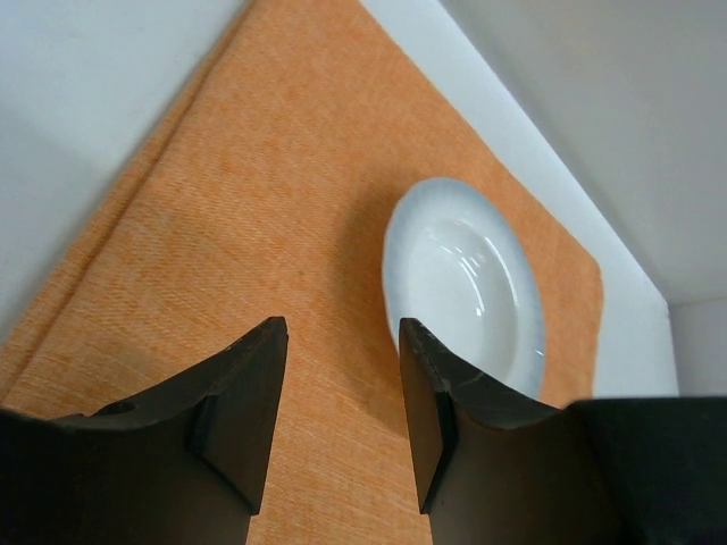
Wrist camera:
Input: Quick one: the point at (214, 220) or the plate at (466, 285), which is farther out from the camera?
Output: The plate at (466, 285).
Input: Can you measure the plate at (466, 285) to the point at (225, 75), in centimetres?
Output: Approx. 21.8 cm.
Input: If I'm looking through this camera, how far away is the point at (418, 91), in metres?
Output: Approx. 0.364 m.
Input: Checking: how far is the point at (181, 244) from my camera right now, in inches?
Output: Approx. 7.8 in.
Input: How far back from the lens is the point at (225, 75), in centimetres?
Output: Approx. 23.4 cm.
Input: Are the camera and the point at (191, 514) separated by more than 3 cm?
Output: Yep.
